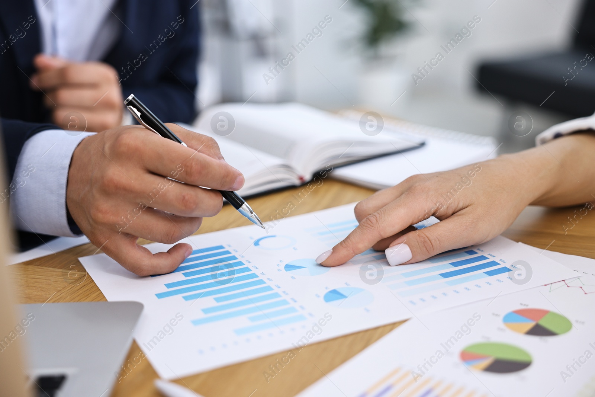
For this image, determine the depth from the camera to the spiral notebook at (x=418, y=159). 647 mm.
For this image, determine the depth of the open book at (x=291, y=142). 633 mm.
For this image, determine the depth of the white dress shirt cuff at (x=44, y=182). 469 mm.
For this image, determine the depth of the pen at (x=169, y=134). 438 mm.
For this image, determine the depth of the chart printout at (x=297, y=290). 423 mm.
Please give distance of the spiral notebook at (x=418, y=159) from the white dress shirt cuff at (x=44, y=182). 331 mm.
